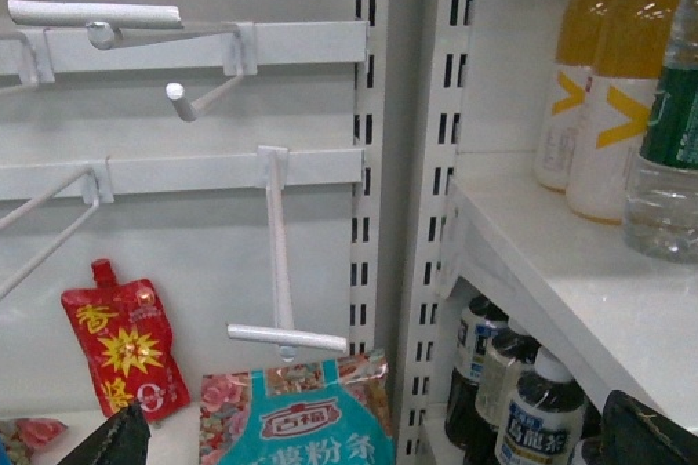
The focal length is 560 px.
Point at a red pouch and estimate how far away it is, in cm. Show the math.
Location: (120, 324)
Opposite edges: (96, 260), (155, 419)
Apparent size = sqrt((155 - 96)**2 + (419 - 260)**2) = 170 px
Real size ~ 17.5 cm
Distance from the camera = focal length * real size / apparent size = 560 * 17.5 / 170 = 57.6 cm
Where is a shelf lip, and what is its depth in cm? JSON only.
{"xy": [635, 319], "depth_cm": 30.1}
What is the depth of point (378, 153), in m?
0.516
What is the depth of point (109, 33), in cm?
12.3
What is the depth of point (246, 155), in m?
0.461
